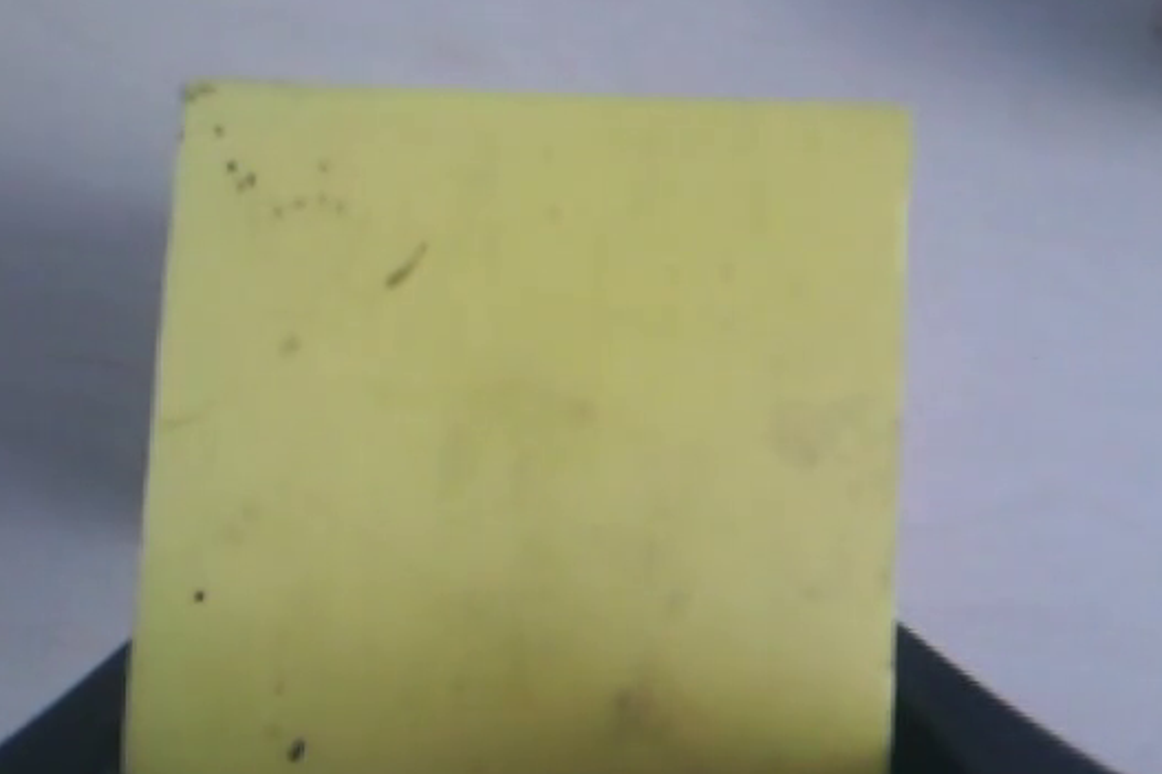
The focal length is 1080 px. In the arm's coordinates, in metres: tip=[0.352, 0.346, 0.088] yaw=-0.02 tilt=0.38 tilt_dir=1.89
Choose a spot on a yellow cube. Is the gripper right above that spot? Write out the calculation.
Yellow cube: at (517, 468)
Spot straight below the gripper: (566, 531)
Error right in the picture: about 0.003 m
Error up in the picture: about 0.025 m
Picture right, in the arm's axes = (cos(yaw), sin(yaw)) = (cos(-0.02), sin(-0.02)) = (1.000, -0.020)
Picture up, in the arm's axes = (-sin(yaw), cos(yaw)) = (0.020, 1.000)
Move = error right * picture right + error up * picture up = 0.003 * (1.000, -0.020) + 0.025 * (0.020, 1.000) = (0.004, 0.025) m
Goal = tip + move = (0.352, 0.346) + (0.004, 0.025) = (0.356, 0.371) m
Distance to move = sqrt(0.004^2 + 0.025^2) = 0.025 m
Lined up (within 0.02 m)? 0.025 >= 0.02, so no
